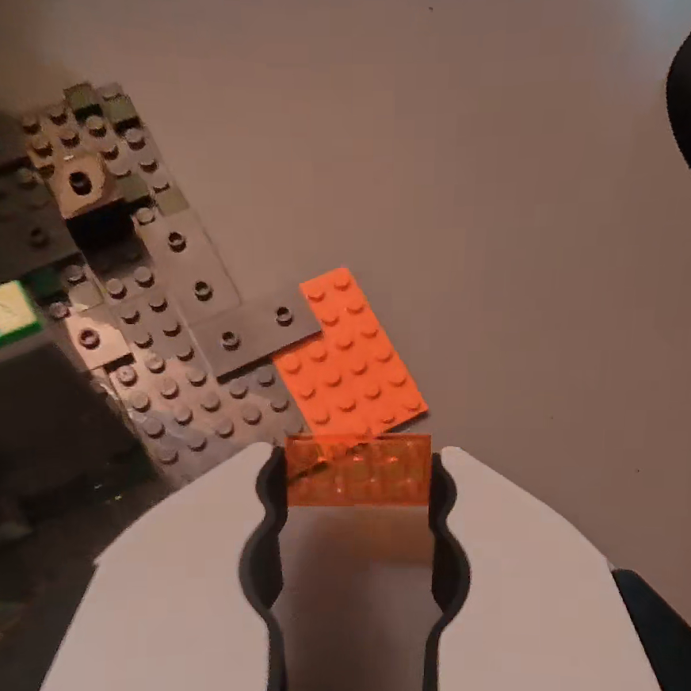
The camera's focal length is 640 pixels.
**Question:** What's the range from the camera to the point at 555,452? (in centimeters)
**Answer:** 17.7

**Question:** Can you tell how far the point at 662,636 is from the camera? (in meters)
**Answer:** 0.074

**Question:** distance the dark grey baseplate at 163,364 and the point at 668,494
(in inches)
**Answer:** 5.7

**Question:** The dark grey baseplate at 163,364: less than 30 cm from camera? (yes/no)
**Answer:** Yes

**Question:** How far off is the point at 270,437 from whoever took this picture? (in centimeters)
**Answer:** 17.1

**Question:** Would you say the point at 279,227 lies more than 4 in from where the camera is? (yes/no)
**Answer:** Yes

